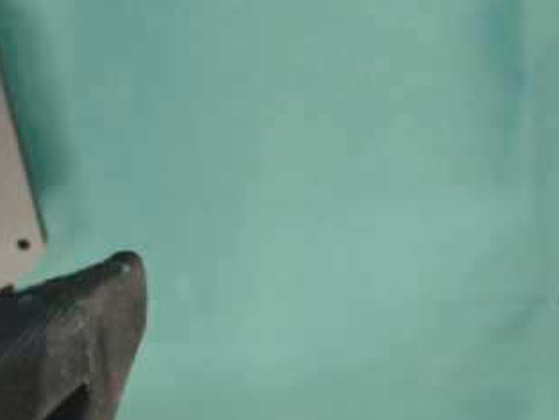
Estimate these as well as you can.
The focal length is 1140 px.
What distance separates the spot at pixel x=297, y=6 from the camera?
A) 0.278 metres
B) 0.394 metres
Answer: B) 0.394 metres
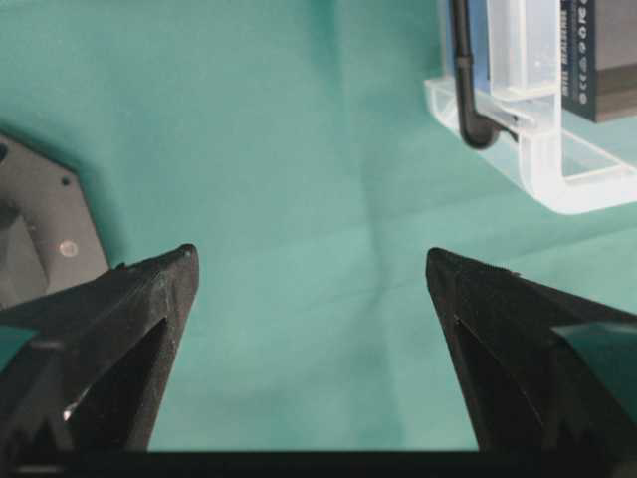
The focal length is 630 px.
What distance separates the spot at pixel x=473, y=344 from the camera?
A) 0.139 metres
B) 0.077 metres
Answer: A) 0.139 metres
